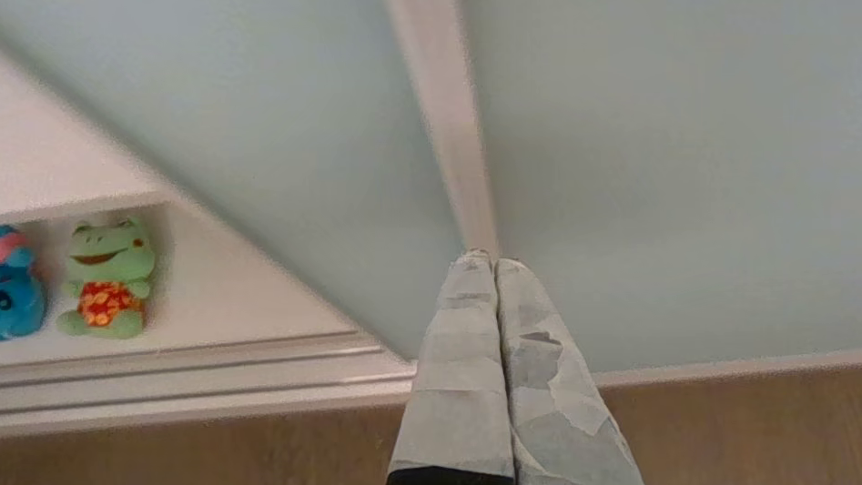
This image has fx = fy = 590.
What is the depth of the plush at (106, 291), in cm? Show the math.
Real size: about 17.3 cm
Edge pixels: (100, 337), (115, 224)
Size in the image = sqrt((115 - 100)^2 + (337 - 224)^2) = 114 px
Depth = focal length * real size / size in the image = 590 * 17.3 / 114 = 89.5 cm
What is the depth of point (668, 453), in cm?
86.4
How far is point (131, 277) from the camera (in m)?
0.88
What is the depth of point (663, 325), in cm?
57.7
